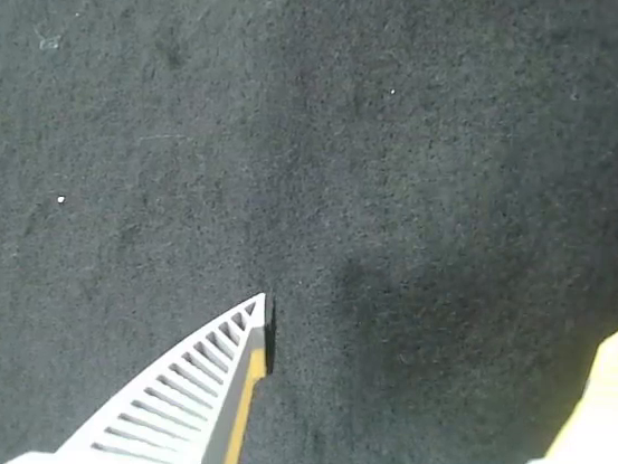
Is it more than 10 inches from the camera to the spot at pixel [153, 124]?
no
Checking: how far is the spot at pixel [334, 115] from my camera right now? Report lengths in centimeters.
14.0 centimeters
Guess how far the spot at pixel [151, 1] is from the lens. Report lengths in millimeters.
159 millimeters
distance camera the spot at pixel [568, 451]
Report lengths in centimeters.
8.2 centimeters
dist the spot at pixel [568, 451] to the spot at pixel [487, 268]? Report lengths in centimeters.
5.2 centimeters
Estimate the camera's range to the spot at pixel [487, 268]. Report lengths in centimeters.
12.8 centimeters
